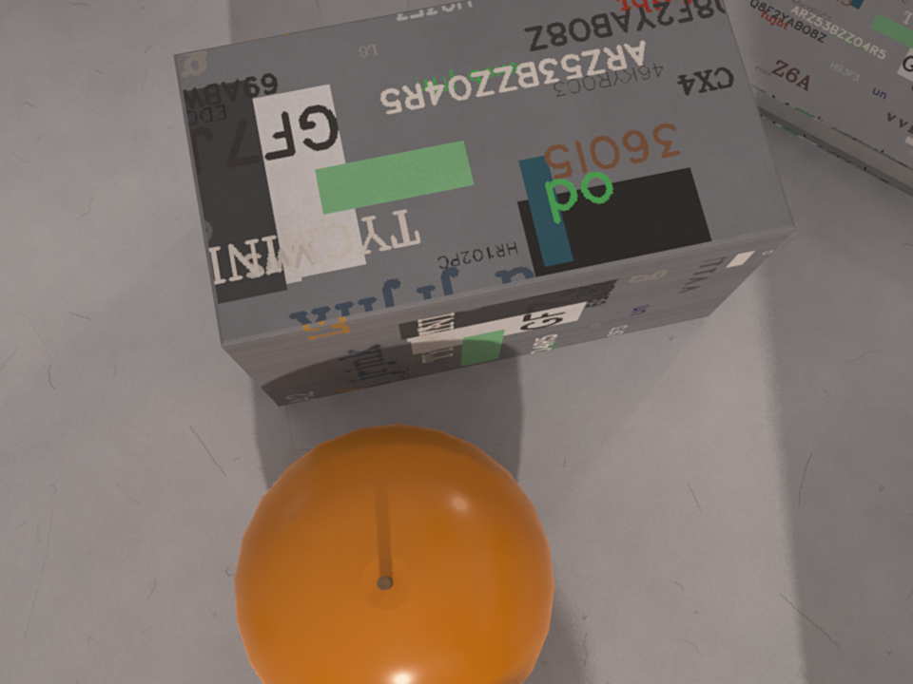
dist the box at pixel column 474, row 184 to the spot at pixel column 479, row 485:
0.06 m.
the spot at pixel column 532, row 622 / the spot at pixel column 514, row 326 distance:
0.07 m.
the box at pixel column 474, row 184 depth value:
0.20 m.
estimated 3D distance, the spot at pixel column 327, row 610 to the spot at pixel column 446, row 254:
0.07 m.
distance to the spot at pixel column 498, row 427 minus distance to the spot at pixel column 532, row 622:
0.06 m.
